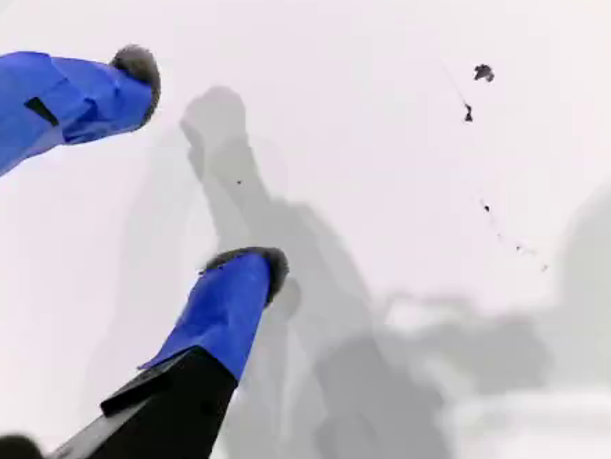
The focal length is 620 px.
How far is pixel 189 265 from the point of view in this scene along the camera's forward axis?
17.2 centimetres

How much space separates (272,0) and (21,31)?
0.299ft

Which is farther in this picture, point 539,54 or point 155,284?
point 155,284

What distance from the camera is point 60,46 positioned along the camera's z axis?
186 millimetres

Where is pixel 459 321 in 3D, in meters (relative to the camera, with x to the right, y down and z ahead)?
(0.034, 0.020, 0.141)

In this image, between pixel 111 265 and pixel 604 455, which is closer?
pixel 604 455

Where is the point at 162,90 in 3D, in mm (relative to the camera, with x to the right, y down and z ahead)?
(-39, -38, 169)

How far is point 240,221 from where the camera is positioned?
16.3 cm

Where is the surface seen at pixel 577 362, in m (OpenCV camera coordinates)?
(0.056, 0.027, 0.131)

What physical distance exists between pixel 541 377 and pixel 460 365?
0.056 feet

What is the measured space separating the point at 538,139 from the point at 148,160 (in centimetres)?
10.3

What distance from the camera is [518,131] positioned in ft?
0.423

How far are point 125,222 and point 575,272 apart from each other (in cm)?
12.0

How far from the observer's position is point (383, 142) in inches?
5.61

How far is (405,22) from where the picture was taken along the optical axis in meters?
0.136

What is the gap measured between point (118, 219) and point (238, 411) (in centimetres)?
6.4

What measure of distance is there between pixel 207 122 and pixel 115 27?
0.041m

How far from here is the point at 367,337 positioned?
0.498 feet

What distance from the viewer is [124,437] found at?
0.082 m

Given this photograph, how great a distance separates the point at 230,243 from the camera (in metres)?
0.165
